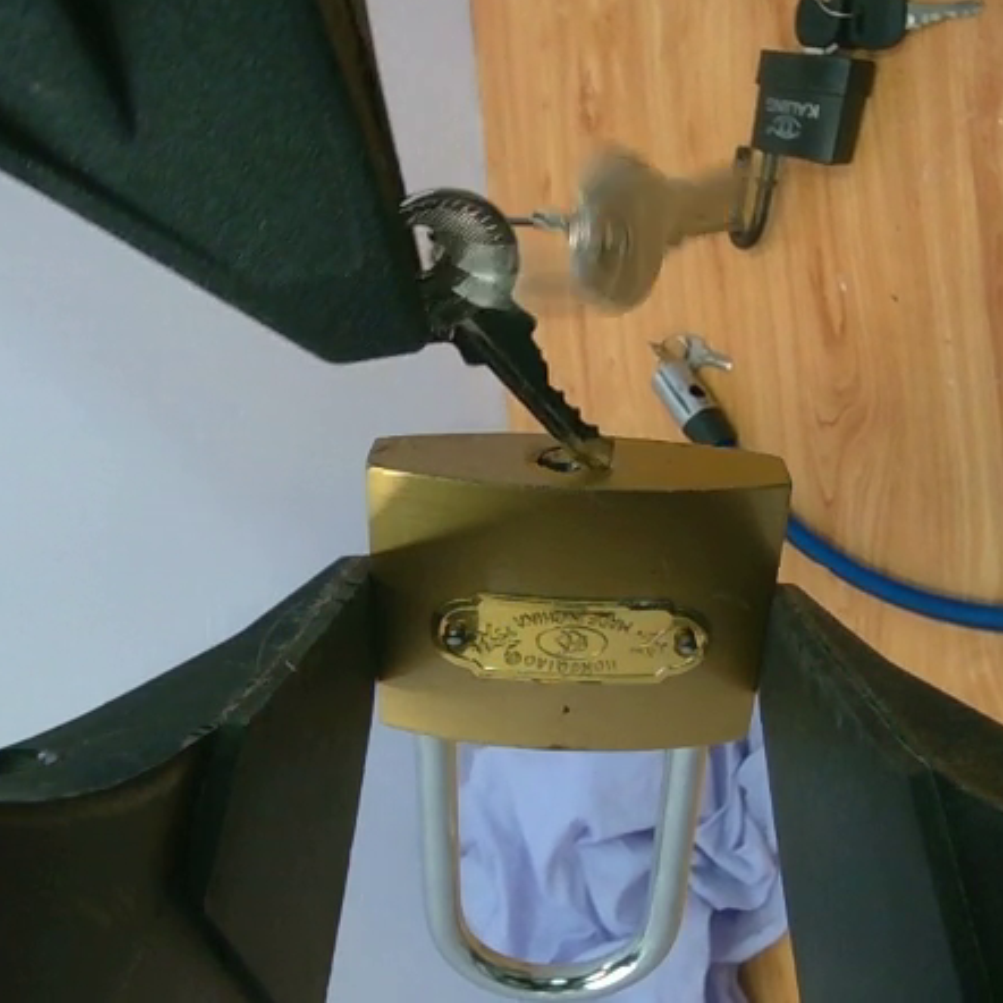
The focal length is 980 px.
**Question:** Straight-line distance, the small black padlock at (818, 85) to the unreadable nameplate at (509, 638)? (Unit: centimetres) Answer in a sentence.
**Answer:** Taking depth into account, the small black padlock at (818, 85) and the unreadable nameplate at (509, 638) are 40.6 cm apart.

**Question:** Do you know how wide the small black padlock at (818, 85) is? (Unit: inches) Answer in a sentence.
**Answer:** The true width of the small black padlock at (818, 85) is 2.0 in.

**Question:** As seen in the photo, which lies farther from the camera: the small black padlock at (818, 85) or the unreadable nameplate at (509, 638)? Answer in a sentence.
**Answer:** From the camera's viewpoint, the farther of the small black padlock at (818, 85) and the unreadable nameplate at (509, 638) is the small black padlock.

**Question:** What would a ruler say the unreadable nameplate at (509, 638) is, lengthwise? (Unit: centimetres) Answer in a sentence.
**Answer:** Measured along its longest side, the unreadable nameplate at (509, 638) is about 3.6 cm.

